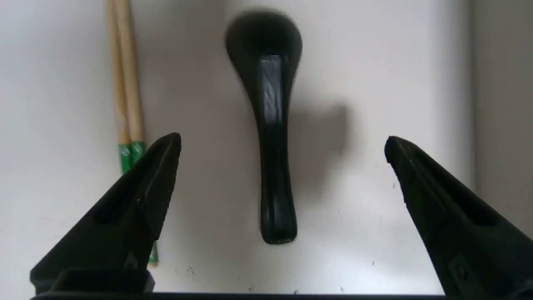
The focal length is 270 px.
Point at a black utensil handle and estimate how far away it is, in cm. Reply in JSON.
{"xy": [278, 213], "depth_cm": 15.9}
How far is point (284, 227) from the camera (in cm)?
15.9
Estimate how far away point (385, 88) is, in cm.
18.2
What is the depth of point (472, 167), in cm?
17.3
